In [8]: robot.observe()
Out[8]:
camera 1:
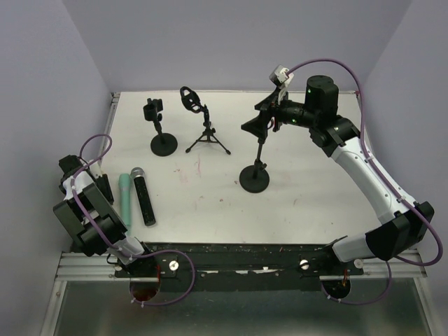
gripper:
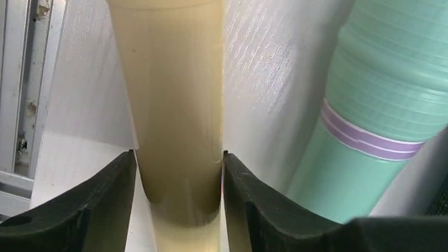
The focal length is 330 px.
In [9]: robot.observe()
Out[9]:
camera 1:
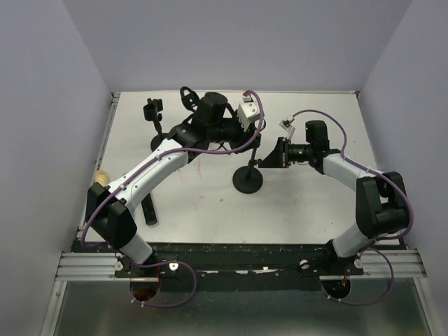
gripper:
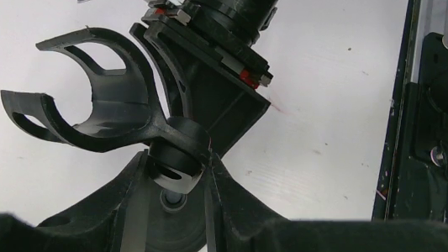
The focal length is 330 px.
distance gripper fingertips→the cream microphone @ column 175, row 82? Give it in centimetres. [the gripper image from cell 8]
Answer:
Around 5.6 cm, I'd say.
